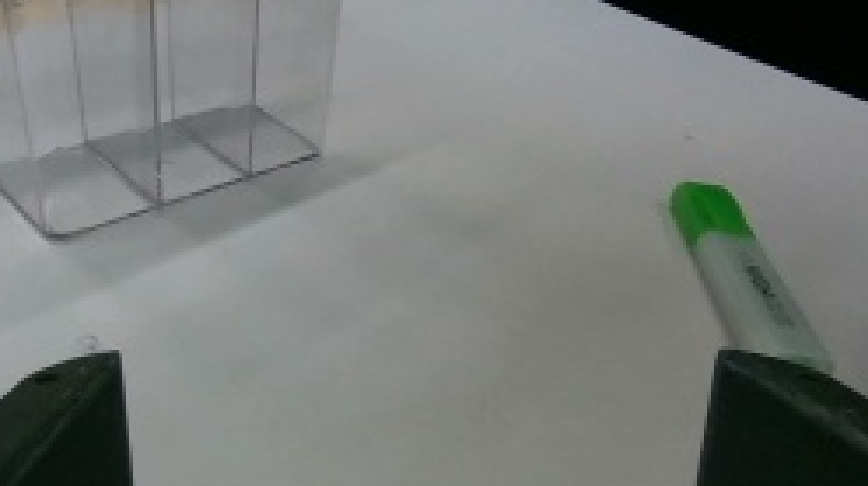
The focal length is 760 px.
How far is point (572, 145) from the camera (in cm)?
37.5
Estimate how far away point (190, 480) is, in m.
0.197
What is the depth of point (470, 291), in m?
0.274
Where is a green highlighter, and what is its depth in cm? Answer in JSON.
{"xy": [747, 281], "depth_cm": 27.5}
